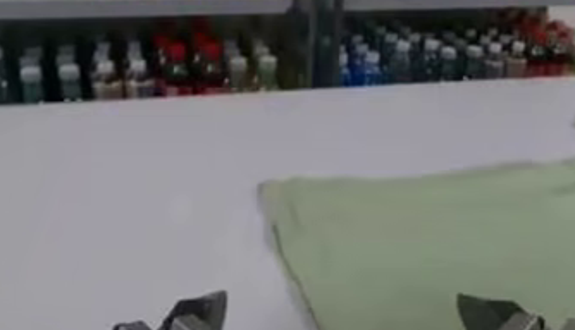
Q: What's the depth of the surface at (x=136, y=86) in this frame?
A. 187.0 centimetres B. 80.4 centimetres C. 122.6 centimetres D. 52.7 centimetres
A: C. 122.6 centimetres
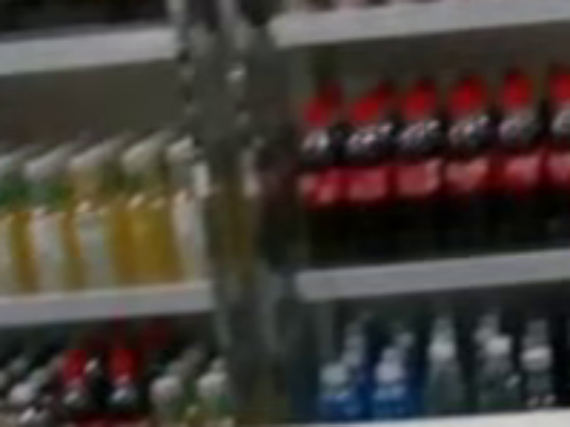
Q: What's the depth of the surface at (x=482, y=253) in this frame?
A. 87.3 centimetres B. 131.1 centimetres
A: B. 131.1 centimetres
